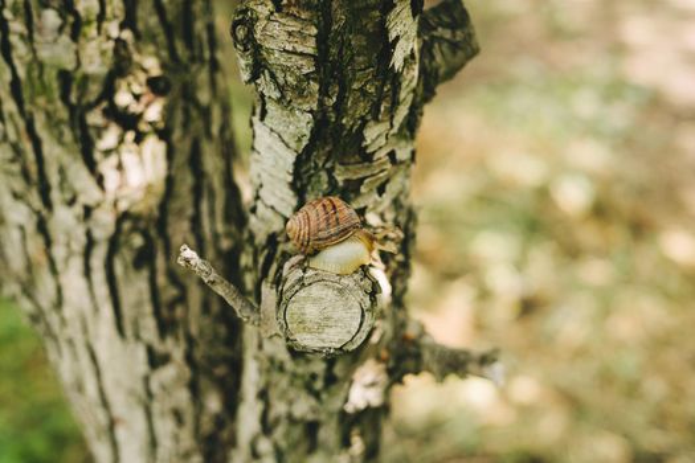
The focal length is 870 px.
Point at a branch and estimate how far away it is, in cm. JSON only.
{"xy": [446, 359], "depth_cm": 49.8}
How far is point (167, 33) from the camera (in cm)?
48.9
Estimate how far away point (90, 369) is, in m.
0.567
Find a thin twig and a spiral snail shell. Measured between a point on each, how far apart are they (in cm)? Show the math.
Thin twig: at (219, 285), depth ≈ 40.5 cm
Spiral snail shell: at (331, 236), depth ≈ 38.7 cm
Offset in the image plane ≈ 5.8 cm
Depth offset = 40.5 − 38.7 = 1.8 cm
Distance = √(offset in the image plane² + depth offset²) = √(5.8² + 1.8²) = 6.1 cm
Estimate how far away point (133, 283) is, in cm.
53.0
